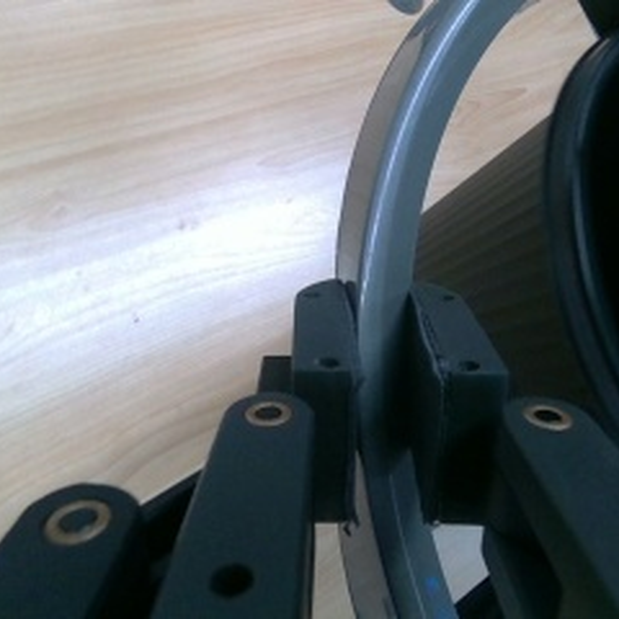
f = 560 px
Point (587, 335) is twenty-seven centimetres above the work surface.
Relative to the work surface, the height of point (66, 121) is zero centimetres.
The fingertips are thirty-one centimetres off the work surface.
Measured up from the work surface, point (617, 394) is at twenty-seven centimetres.
